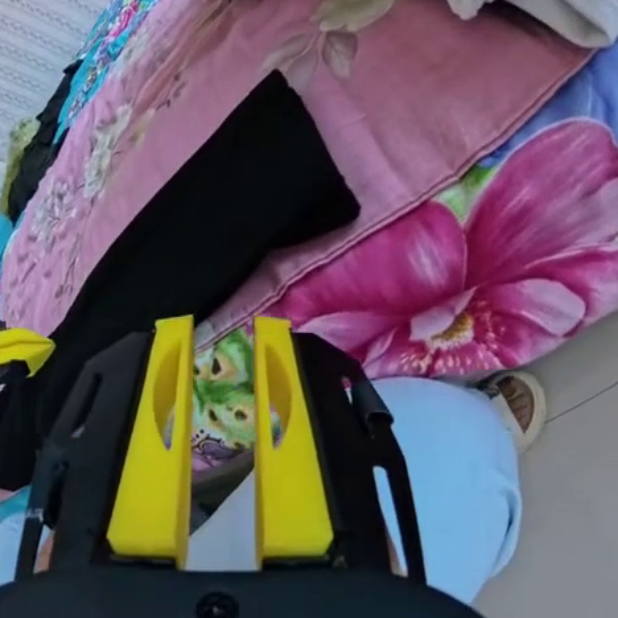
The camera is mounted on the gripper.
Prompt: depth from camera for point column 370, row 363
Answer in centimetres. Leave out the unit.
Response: 30.0

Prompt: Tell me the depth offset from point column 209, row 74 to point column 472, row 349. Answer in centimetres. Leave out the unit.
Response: -15.1

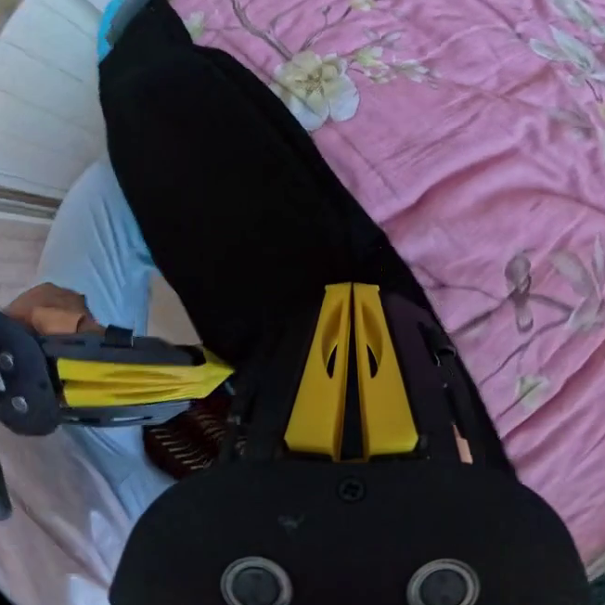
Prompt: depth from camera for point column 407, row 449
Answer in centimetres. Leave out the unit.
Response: 5.6

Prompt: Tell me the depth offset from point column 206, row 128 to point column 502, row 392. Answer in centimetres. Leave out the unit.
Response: -4.0

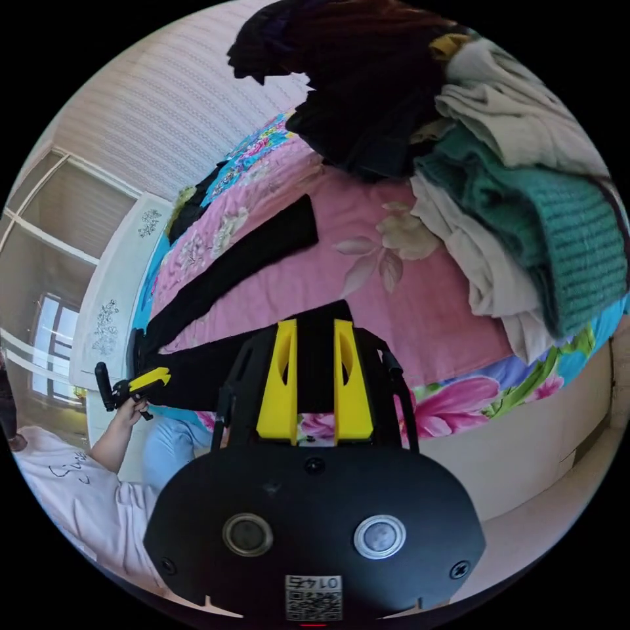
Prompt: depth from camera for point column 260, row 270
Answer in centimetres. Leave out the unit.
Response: 39.0

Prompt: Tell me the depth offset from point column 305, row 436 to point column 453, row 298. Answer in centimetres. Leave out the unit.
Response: -13.3

